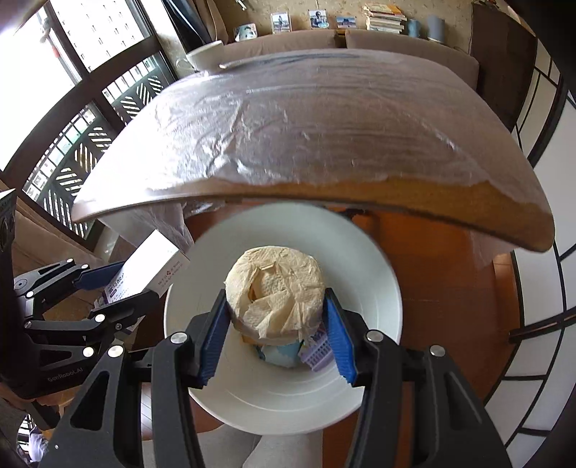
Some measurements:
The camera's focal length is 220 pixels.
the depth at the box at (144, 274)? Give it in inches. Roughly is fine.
around 6 in

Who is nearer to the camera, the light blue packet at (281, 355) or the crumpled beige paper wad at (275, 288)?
the crumpled beige paper wad

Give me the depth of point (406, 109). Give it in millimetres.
around 185 mm

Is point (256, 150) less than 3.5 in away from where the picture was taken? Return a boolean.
false

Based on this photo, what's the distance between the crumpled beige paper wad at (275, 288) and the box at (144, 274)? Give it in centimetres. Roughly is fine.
around 10 cm

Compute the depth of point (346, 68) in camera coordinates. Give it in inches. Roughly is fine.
around 10 in

